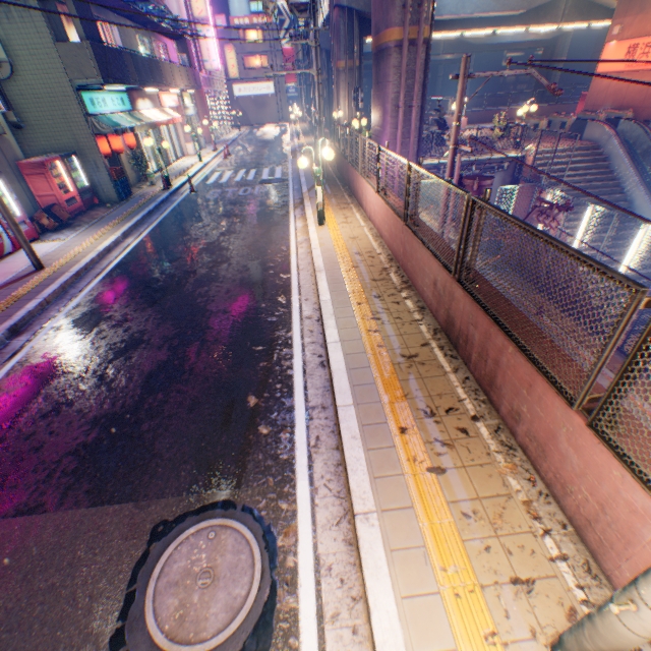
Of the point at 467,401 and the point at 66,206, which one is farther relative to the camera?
the point at 66,206

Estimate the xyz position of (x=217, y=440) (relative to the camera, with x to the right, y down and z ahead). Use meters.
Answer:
(-1.43, 1.52, 4.29)

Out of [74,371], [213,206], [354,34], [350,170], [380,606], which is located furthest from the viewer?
[354,34]

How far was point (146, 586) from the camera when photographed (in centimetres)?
303

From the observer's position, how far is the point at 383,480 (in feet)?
11.5

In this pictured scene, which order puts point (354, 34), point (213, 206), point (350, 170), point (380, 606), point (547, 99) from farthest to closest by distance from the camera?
point (547, 99) > point (354, 34) > point (213, 206) > point (350, 170) > point (380, 606)

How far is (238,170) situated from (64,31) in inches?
370

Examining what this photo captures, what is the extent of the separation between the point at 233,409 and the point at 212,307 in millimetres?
3063

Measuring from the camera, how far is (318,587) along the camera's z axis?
9.67 feet

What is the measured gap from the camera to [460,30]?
2319 centimetres

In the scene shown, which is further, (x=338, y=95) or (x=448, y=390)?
(x=338, y=95)

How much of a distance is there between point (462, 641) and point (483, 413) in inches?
90.4

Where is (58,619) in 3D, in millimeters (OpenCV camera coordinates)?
(-2357, 2599, 2873)

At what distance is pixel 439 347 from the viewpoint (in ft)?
17.0

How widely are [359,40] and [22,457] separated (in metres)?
29.5

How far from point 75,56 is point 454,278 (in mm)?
15766

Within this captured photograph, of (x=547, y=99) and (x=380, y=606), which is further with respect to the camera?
(x=547, y=99)

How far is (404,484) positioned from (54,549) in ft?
12.0

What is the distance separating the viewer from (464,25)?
23078 mm

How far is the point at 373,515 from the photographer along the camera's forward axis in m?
3.22

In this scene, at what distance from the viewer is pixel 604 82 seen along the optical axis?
21656 millimetres

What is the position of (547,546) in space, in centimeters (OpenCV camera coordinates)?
(199, 198, 291)

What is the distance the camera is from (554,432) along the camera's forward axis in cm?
309
